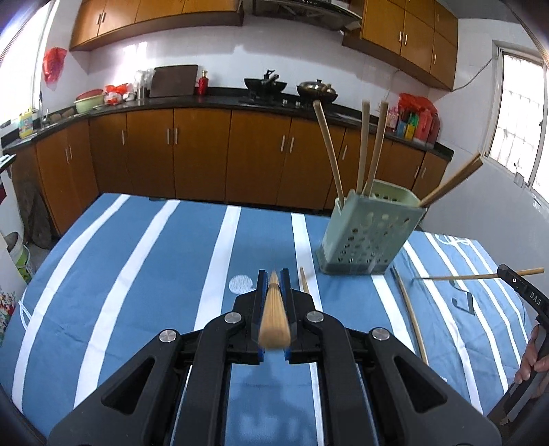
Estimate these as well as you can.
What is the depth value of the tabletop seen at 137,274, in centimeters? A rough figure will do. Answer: 25
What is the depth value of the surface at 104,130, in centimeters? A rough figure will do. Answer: 106
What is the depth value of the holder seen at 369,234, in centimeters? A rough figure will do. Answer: 28
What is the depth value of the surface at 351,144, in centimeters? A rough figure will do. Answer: 135
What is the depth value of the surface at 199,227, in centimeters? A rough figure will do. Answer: 36
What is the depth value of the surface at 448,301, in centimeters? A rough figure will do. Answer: 29
